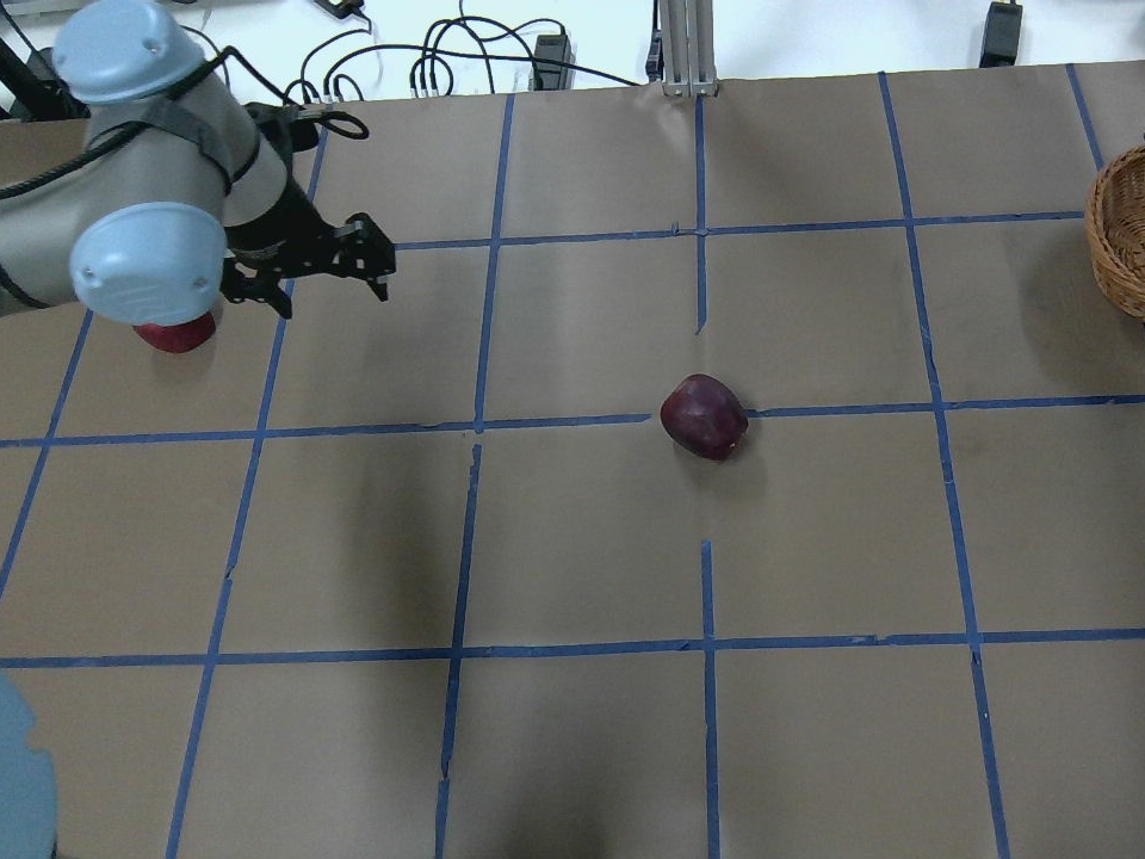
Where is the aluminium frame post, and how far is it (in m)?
(688, 63), 1.022 m
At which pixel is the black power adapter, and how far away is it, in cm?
(1002, 29), 115.8 cm
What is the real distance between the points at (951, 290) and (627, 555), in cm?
46.6
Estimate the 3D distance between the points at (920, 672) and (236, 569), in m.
0.677
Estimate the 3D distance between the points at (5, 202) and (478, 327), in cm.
49.5
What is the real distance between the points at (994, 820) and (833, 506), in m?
0.307
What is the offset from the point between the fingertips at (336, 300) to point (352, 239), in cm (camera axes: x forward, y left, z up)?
-8.5, -4.9, 3.9
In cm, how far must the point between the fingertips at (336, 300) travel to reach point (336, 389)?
16.1
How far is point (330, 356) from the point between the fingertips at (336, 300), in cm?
16.7
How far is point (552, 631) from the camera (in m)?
0.799
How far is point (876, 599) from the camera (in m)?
0.795
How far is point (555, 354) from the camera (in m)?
0.923
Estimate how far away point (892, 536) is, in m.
0.824
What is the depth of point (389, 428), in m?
0.901
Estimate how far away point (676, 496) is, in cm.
84.9
